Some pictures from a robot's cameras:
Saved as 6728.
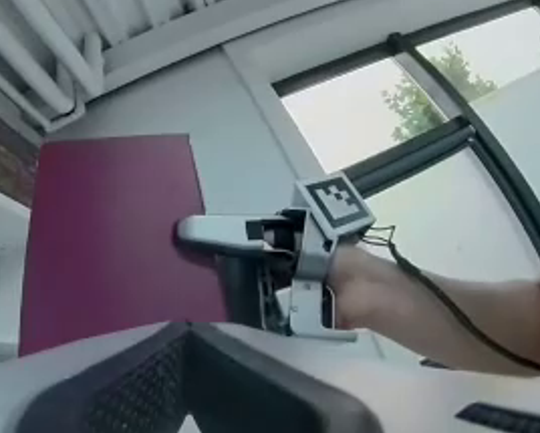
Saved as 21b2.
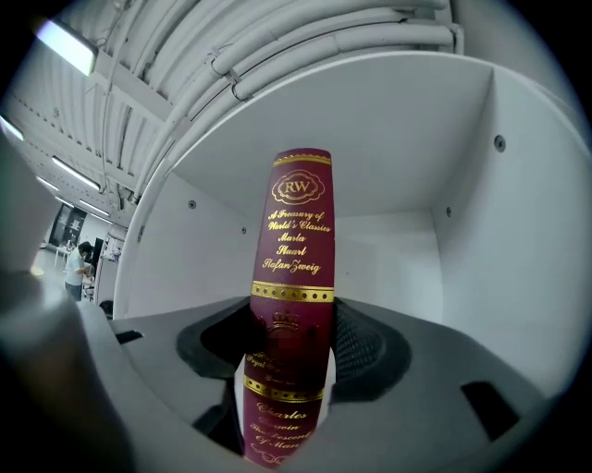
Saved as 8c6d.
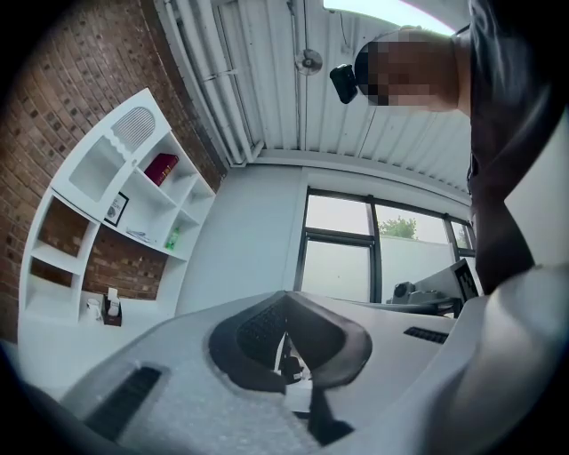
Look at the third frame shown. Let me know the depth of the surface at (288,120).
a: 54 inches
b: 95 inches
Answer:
a
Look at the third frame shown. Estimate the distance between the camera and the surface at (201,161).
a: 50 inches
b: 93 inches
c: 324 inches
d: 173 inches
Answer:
a
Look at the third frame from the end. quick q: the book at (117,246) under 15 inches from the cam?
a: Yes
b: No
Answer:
a
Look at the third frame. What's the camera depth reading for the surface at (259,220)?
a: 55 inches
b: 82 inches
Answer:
a
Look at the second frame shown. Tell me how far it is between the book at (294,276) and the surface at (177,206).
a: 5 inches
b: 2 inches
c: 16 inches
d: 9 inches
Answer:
d
